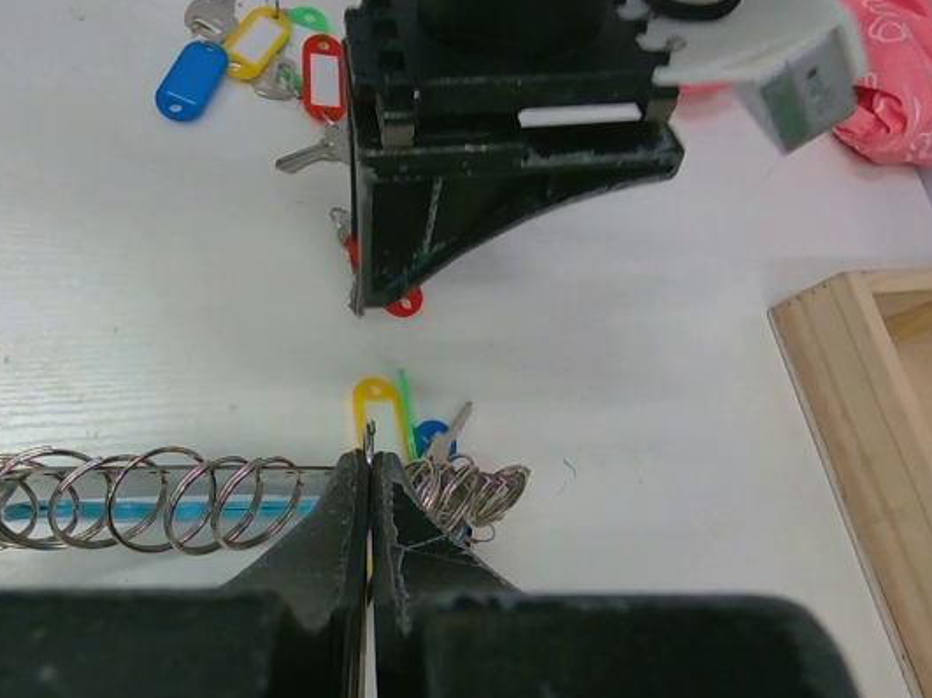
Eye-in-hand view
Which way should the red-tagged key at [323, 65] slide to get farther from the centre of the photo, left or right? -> Left.
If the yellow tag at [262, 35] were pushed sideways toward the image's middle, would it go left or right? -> Right.
